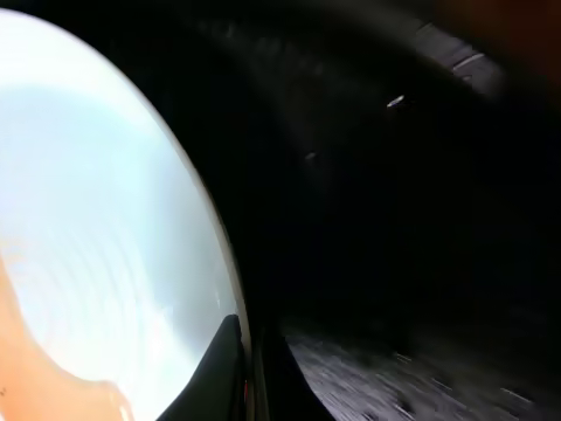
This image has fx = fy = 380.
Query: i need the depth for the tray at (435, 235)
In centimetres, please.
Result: 10 centimetres.
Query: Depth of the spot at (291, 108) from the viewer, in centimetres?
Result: 11 centimetres.
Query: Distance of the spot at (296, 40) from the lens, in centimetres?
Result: 10 centimetres.
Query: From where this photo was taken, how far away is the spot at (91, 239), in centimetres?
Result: 11 centimetres.
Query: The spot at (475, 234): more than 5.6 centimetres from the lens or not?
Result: Yes.
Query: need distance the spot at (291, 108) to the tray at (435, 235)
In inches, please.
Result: 2 inches.
